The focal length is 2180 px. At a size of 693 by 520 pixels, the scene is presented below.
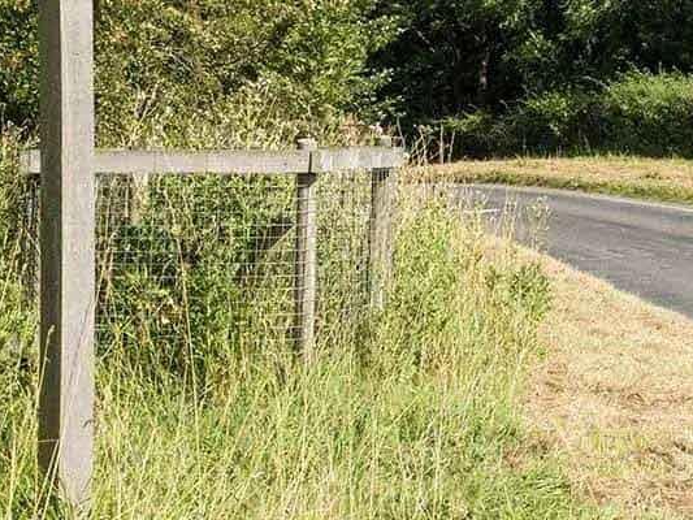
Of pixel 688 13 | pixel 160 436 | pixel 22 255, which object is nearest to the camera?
pixel 160 436

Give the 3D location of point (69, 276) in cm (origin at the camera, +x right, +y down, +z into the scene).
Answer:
(-90, 5, 726)

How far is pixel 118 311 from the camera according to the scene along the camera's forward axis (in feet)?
33.1

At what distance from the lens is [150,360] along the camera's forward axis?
10.0 m

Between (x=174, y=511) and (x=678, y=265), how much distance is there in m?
17.1

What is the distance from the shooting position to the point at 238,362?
10.2 metres

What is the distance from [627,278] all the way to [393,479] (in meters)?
14.7

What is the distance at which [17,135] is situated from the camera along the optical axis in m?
15.0

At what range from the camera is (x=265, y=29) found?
24.3 m

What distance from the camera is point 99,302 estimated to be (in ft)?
32.5

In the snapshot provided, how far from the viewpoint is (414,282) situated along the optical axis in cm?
1156

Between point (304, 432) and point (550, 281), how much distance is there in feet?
26.9

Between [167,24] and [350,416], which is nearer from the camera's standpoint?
[350,416]

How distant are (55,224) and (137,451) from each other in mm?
1539

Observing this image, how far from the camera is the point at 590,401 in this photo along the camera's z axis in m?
10.6

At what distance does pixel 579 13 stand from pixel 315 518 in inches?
2061

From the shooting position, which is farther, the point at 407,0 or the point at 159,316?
the point at 407,0

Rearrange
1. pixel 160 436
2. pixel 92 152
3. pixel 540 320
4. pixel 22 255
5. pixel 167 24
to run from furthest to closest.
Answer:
pixel 167 24
pixel 540 320
pixel 22 255
pixel 160 436
pixel 92 152

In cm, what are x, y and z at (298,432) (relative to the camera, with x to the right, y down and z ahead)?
(-20, 71, 898)

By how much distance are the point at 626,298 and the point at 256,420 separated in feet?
31.2

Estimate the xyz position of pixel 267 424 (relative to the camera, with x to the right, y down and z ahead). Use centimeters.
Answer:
(-33, 68, 911)

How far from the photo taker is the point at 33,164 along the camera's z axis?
397 inches

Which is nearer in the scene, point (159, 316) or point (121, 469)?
point (121, 469)
